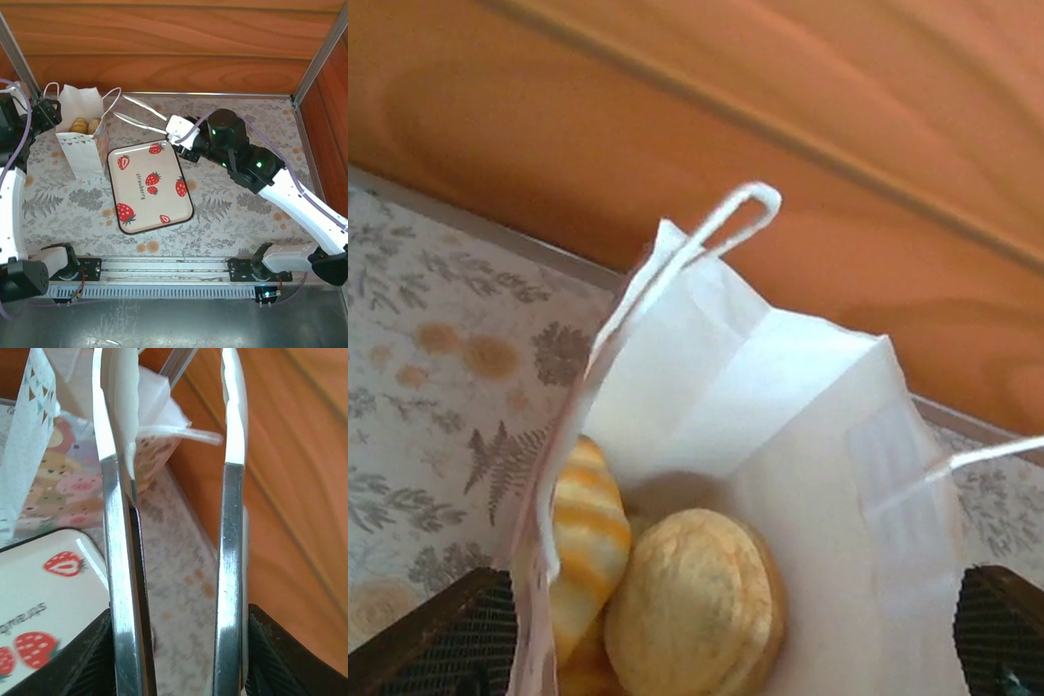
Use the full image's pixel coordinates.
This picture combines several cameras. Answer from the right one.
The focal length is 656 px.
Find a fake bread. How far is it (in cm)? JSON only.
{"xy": [692, 611], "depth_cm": 29.4}
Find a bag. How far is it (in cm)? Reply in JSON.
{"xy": [750, 384], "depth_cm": 30.3}
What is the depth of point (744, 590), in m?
0.288
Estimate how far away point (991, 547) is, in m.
0.605
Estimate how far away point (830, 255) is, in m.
0.592
